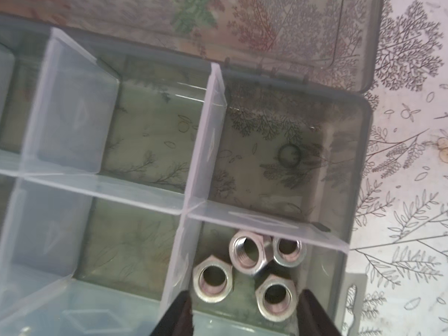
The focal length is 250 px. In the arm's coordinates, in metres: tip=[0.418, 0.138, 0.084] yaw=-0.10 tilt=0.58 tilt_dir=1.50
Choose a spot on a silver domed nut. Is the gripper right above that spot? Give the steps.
Silver domed nut: pixel (213, 282)
Going straight down, the gripper lands at: (244, 265)
Offset right in the picture ≈ -0.020 m
Offset up in the picture ≈ -0.012 m
Picture right, in the arm's axes = (cos(yaw), sin(yaw)) = (cos(-0.10), sin(-0.10)) = (0.995, -0.100)
Picture up, in the arm's axes = (-sin(yaw), cos(yaw)) = (0.100, 0.995)
Move = offset right × picture right + offset up × picture up = -0.020 × (0.995, -0.100) + (-0.012) × (0.100, 0.995) = (-0.021, -0.010) m
Goal = tip + move = (0.418, 0.138) + (-0.021, -0.010) = (0.397, 0.128) m
Length of the move = √((-0.021)² + (-0.010)²) = 0.023 m
Lined up (within 0.02 m)? 0.023 ≥ 0.02, so no
